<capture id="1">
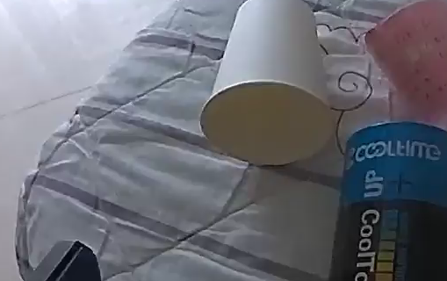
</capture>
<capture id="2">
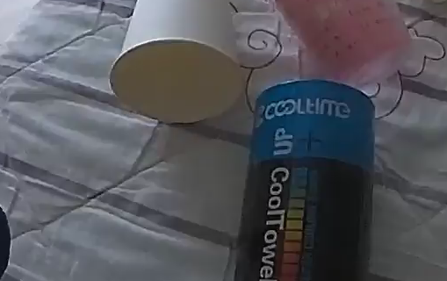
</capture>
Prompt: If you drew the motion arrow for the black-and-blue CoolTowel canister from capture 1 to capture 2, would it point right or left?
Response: Left.

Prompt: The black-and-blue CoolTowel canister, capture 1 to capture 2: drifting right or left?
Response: Left.

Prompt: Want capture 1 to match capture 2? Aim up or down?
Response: Down.

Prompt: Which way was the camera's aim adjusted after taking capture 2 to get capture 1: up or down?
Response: Up.

